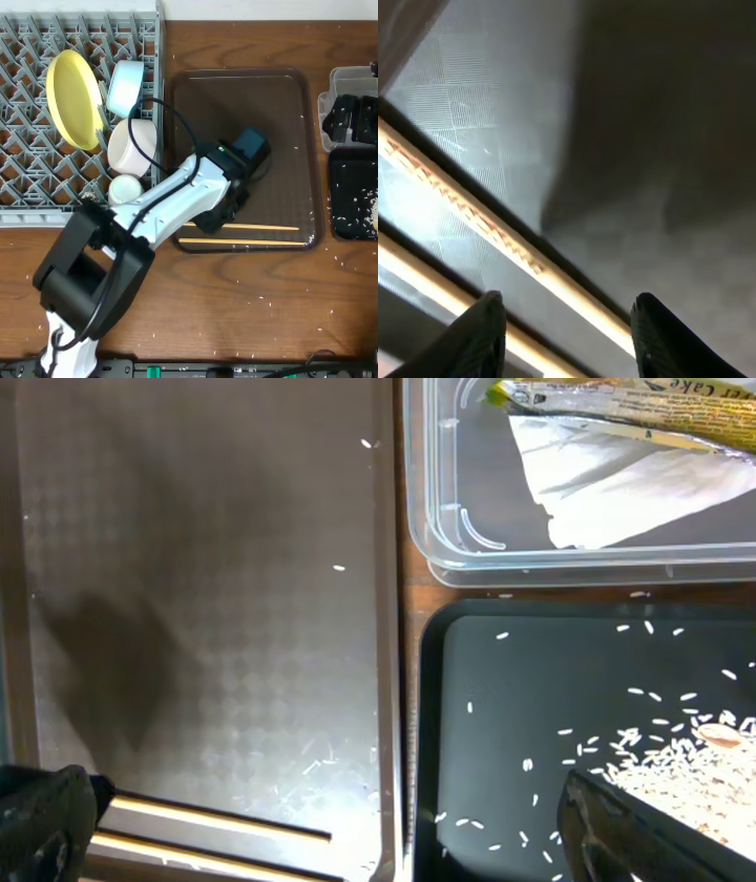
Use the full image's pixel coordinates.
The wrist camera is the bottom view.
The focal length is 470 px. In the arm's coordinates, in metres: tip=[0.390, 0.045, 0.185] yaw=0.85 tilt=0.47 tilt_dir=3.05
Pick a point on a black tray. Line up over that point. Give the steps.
Black tray: pixel (497, 669)
Going straight down, the gripper lands at: (416, 680)
Offset right in the picture ≈ 0.044 m
Offset up in the picture ≈ 0.008 m
Picture right, in the arm's axes = (cos(yaw), sin(yaw)) = (cos(0.85), sin(0.85)) = (0.660, 0.751)
Picture up, in the arm's axes = (-sin(yaw), cos(yaw)) = (-0.751, 0.660)
Move = offset right * picture right + offset up * picture up = 0.044 * (0.660, 0.751) + 0.008 * (-0.751, 0.660) = (0.023, 0.038) m
Goal = tip + move = (0.390, 0.045) + (0.023, 0.038) = (0.413, 0.083) m
Length of the move = sqrt(0.023^2 + 0.038^2) = 0.044 m
Lined up before the move (within 0.02 m)? 0.044 >= 0.02, so no
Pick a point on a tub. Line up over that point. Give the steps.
Tub: pixel (442, 544)
Going straight down, the gripper lands at: (416, 680)
Offset right in the picture ≈ 0.014 m
Offset up in the picture ≈ 0.078 m
Picture right, in the arm's axes = (cos(yaw), sin(yaw)) = (cos(0.85), sin(0.85)) = (0.660, 0.751)
Picture up, in the arm's axes = (-sin(yaw), cos(yaw)) = (-0.751, 0.660)
Move = offset right * picture right + offset up * picture up = 0.014 * (0.660, 0.751) + 0.078 * (-0.751, 0.660) = (-0.049, 0.062) m
Goal = tip + move = (0.390, 0.045) + (-0.049, 0.062) = (0.341, 0.107) m
Length of the move = sqrt((-0.049)^2 + 0.062^2) = 0.079 m
Lined up before the move (within 0.02 m)? 0.079 >= 0.02, so no
